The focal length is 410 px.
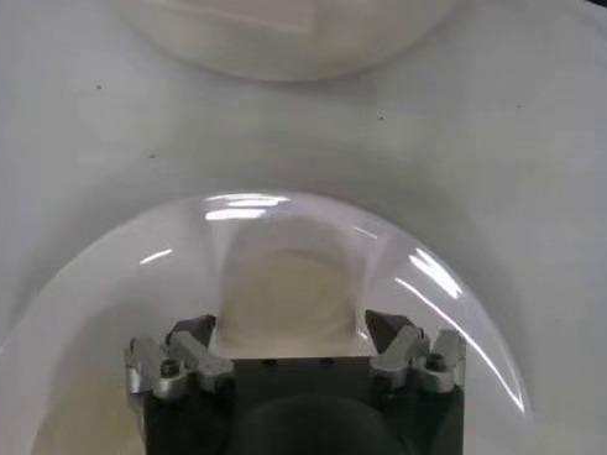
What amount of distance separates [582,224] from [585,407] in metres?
0.118

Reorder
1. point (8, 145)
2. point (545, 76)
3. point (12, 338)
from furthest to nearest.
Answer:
point (545, 76) > point (8, 145) > point (12, 338)

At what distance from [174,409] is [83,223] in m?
0.164

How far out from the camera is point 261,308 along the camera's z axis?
24.5 centimetres

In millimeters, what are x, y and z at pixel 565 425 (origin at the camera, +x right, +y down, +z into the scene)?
(165, 125, 262)

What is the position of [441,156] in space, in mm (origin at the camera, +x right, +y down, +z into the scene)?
(93, -48, 280)

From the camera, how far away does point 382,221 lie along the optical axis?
250 mm

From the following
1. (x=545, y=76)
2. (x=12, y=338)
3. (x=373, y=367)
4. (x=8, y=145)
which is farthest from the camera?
(x=545, y=76)

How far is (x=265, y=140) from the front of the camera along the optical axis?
27.1cm

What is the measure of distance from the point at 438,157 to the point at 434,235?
0.174ft

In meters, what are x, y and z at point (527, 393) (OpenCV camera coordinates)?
(0.142, 0.106, 0.263)

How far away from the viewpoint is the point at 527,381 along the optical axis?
0.866 ft

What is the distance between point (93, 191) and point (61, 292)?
0.227ft

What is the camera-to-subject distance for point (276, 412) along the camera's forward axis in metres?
0.130

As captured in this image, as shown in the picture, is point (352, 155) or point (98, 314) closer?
point (98, 314)

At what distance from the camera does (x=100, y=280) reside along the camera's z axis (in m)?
0.229

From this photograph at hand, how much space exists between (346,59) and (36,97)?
0.688 ft

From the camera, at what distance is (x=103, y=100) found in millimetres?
265

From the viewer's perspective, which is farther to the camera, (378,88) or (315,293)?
(378,88)

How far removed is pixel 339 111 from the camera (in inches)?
10.94

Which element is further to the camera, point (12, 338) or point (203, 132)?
point (203, 132)

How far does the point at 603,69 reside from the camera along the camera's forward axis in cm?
29.8

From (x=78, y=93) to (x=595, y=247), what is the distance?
360 mm
